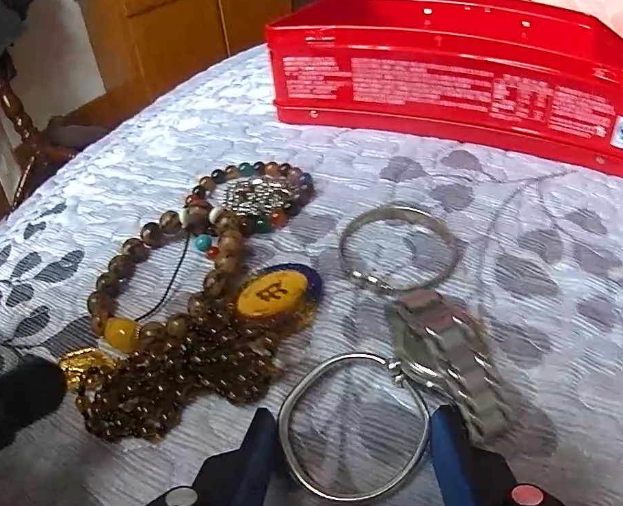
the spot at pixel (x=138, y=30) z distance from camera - 1260 millimetres
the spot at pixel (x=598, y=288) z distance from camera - 144 millimetres
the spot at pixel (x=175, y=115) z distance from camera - 315 millimetres
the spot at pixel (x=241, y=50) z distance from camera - 1603 millimetres
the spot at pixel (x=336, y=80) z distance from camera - 239 millimetres
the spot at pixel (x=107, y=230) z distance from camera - 211 millimetres
